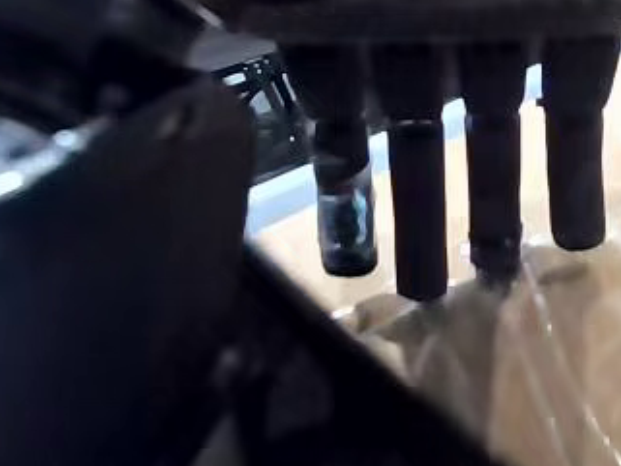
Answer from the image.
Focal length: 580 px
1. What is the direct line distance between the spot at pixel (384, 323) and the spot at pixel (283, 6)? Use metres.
0.087 m
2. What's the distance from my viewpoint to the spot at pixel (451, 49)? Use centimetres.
9.3 cm
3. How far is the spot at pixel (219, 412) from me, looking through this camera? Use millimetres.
87 mm
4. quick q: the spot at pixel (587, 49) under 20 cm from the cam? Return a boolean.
true
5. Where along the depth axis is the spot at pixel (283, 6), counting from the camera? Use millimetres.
61 mm
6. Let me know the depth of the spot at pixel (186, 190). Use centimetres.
6.9 cm
